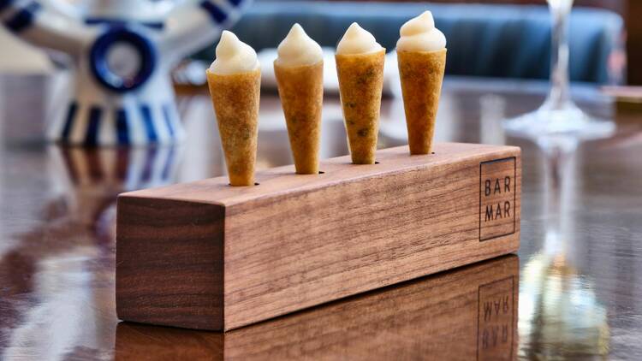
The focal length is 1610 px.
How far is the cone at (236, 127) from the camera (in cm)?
71.3
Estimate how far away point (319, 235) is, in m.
0.70
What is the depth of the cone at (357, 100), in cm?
76.5
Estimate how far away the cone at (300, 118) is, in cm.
74.1
